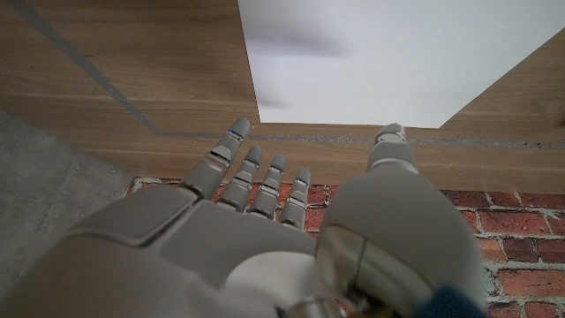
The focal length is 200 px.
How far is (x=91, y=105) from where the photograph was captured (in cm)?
29.6

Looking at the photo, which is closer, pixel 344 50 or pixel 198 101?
pixel 344 50

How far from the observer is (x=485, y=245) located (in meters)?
0.534

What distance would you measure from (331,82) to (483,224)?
0.634m

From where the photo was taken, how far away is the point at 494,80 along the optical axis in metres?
0.230

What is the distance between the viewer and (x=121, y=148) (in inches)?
16.76

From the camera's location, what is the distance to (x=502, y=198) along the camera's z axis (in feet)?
1.909

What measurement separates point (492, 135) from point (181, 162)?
2.016 feet

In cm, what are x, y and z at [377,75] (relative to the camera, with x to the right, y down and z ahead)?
(10.8, -9.8, 23.3)

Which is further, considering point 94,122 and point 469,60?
point 94,122

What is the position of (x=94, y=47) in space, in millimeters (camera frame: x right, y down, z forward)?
(-202, -116, 210)

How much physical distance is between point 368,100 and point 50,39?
0.364m

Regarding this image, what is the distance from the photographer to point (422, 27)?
0.181 m

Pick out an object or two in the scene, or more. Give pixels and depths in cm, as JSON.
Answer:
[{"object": "file", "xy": [388, 53], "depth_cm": 20.6}]

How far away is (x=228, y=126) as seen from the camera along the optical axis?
33.4 centimetres

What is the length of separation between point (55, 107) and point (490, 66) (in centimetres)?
58.1

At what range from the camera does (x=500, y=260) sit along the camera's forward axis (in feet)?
1.714

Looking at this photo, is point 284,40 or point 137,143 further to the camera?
point 137,143
